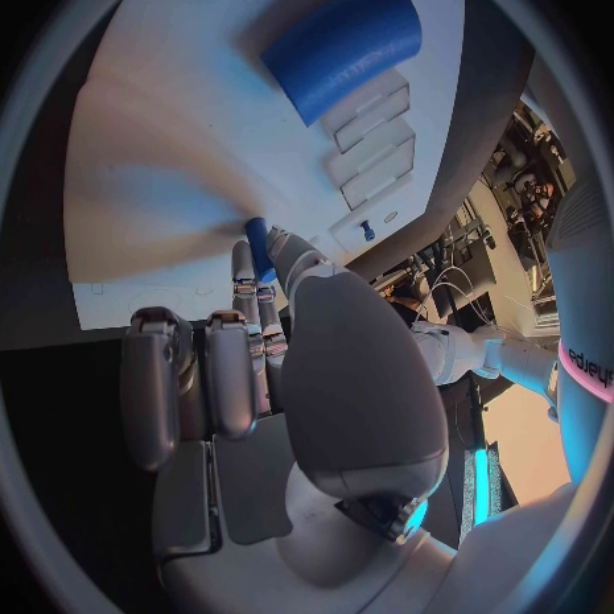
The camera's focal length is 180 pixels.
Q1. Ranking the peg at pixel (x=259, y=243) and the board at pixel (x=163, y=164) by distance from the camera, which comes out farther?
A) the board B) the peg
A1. B

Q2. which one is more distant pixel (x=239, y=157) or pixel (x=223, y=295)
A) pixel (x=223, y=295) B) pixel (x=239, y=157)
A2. A

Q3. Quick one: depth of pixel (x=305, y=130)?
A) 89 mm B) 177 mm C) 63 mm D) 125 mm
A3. A

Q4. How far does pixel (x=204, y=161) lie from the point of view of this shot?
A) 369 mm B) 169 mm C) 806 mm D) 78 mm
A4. D

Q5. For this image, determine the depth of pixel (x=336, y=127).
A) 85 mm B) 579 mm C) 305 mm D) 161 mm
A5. A

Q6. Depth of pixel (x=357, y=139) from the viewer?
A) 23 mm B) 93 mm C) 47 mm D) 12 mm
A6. B

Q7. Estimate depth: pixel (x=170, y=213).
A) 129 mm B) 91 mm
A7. B

